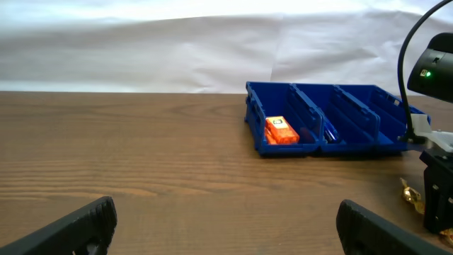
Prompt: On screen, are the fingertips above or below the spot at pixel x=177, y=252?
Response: above

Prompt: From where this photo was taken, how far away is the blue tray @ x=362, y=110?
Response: around 405mm

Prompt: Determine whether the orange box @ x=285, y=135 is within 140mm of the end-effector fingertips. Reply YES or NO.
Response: NO

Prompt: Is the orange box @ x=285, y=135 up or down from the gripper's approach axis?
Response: down

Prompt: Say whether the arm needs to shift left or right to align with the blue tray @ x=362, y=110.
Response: right

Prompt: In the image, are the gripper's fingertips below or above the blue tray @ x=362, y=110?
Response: below

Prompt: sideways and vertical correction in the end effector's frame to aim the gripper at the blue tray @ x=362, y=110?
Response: right 230mm, down 80mm

